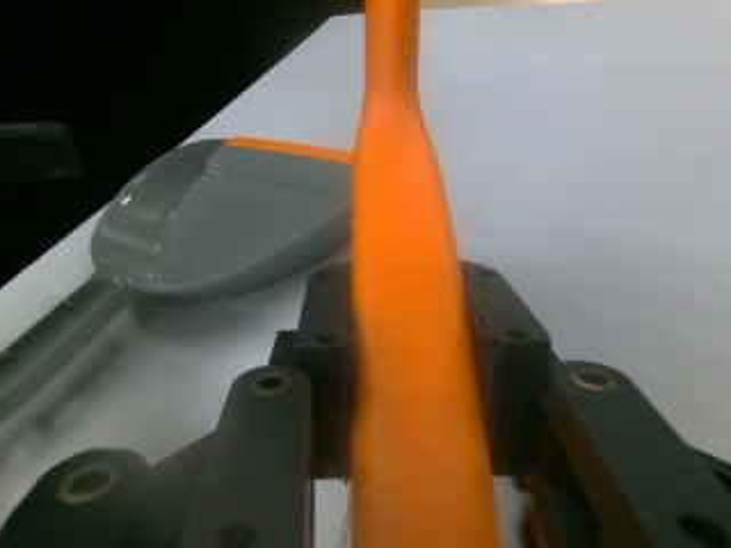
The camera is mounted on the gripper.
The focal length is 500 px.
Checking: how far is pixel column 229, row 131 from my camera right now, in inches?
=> I'd estimate 15.7 in.
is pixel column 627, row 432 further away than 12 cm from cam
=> no
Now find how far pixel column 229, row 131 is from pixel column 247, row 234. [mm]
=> Just about 150 mm.
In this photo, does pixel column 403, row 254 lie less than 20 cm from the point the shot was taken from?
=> yes
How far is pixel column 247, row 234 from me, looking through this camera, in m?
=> Looks like 0.287 m.
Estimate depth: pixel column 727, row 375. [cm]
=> I'd estimate 15.4 cm.
